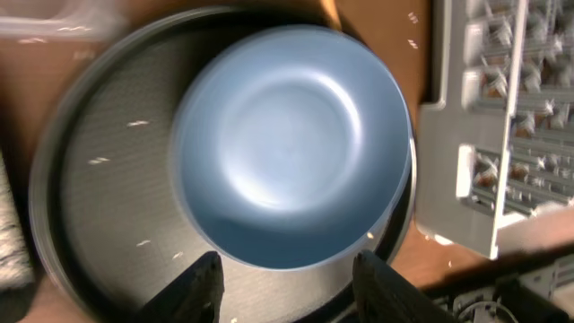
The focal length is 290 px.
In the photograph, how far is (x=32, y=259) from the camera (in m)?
0.24

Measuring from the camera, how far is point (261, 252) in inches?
10.73

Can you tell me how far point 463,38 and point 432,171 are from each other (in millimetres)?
137

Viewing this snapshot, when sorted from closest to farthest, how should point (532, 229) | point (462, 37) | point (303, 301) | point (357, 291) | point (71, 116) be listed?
point (357, 291)
point (71, 116)
point (462, 37)
point (303, 301)
point (532, 229)

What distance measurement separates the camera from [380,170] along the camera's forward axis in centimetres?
28.6

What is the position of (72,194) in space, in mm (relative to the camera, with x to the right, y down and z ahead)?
(-182, 27, 241)

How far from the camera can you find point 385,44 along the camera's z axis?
295 millimetres

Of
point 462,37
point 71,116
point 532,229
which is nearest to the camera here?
point 71,116

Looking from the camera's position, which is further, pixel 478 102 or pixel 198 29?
pixel 478 102

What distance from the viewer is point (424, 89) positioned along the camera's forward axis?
321mm

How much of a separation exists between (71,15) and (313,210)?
0.862 feet

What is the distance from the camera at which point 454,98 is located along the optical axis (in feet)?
0.92

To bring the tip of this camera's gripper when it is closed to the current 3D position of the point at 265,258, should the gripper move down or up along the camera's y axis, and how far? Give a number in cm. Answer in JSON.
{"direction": "down", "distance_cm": 5.6}

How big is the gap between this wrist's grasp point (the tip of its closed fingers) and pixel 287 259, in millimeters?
189

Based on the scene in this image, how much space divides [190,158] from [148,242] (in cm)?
9.5

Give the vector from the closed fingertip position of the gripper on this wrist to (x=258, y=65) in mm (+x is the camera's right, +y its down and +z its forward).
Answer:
(-25, -114, 146)

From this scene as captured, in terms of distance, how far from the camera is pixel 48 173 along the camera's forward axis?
227 millimetres

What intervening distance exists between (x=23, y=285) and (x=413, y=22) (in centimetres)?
43.7

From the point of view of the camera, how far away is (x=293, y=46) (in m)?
0.23

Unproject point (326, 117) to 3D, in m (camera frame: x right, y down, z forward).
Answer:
(0.036, -0.044, 0.285)

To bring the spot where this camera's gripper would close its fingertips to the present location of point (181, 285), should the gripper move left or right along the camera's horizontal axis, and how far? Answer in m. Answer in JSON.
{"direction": "left", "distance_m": 0.025}

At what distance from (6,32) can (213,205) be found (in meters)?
0.20

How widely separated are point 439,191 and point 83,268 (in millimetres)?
359

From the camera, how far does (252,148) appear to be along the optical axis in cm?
27.5

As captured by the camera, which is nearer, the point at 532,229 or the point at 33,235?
the point at 33,235

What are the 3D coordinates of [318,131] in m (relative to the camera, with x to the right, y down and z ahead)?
(0.028, -0.030, 0.288)

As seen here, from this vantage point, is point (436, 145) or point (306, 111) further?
point (436, 145)
